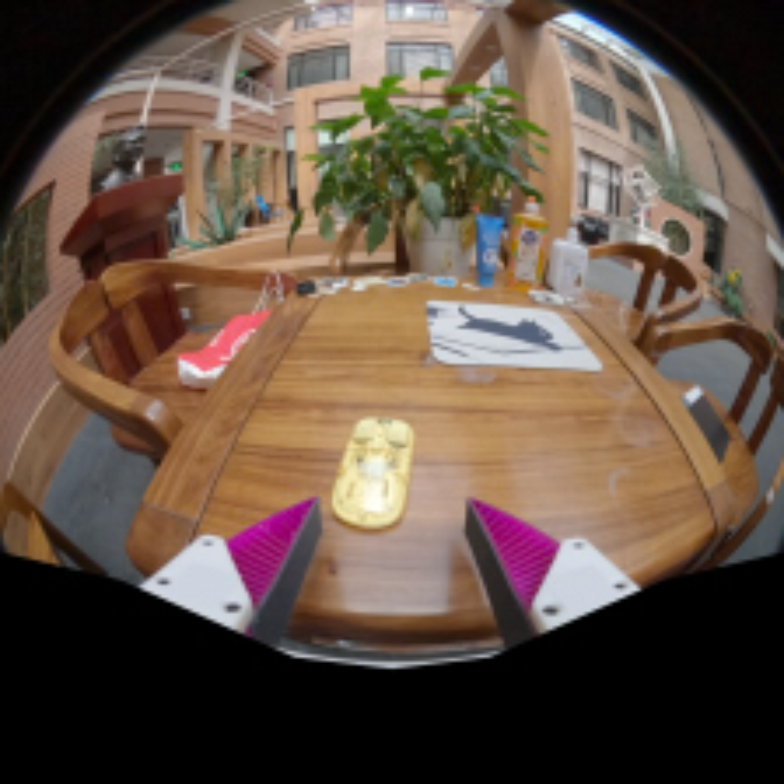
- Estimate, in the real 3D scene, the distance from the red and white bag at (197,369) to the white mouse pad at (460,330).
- Roughly 54.3cm.
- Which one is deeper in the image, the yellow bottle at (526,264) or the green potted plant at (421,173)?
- The green potted plant.
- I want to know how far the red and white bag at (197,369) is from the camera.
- Roughly 57.0cm.
